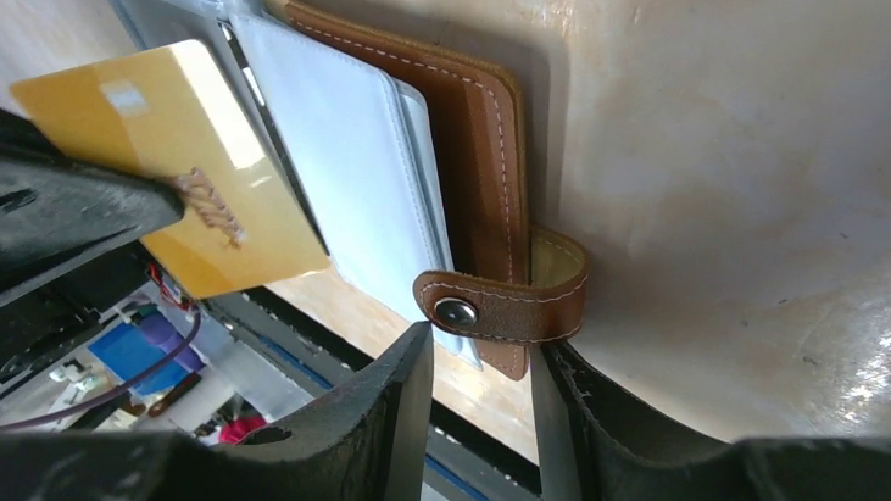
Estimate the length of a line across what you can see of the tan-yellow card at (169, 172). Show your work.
True span ~ 8.4 cm
Endpoints: (104, 61), (238, 289)
Span in the image = sqrt((238 - 104)**2 + (289 - 61)**2) = 264 px
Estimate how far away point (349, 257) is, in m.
0.168
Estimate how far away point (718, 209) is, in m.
0.087
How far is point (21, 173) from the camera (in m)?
0.141
